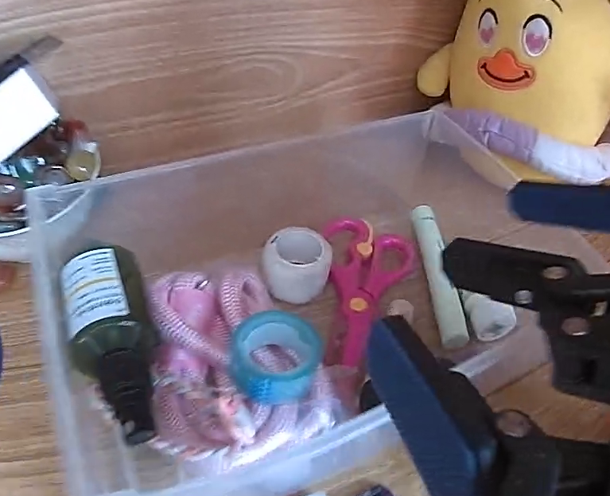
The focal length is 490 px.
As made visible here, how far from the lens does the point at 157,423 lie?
0.585ft

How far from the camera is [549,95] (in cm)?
29.7

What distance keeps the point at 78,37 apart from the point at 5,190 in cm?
11.5

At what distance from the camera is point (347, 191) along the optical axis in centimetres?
31.2

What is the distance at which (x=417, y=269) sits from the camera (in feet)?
0.99

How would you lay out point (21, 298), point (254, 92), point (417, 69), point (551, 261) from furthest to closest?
1. point (417, 69)
2. point (254, 92)
3. point (21, 298)
4. point (551, 261)

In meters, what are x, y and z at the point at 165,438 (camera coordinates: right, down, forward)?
(-0.050, 0.075, 0.174)

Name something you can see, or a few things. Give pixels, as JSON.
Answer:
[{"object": "clear plastic bin", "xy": [218, 486]}]

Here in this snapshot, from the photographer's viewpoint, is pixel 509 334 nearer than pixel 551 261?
No

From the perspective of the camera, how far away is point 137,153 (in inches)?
13.36

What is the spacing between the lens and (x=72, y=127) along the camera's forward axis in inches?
10.66

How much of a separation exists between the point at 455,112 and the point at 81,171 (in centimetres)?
25.9

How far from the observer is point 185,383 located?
0.20 meters

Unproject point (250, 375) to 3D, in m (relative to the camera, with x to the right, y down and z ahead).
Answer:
(-0.021, 0.052, 0.194)

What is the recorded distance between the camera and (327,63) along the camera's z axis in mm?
367

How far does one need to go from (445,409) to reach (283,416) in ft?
0.41

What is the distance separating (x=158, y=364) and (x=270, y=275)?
0.08 m

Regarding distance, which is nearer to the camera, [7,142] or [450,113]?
[7,142]
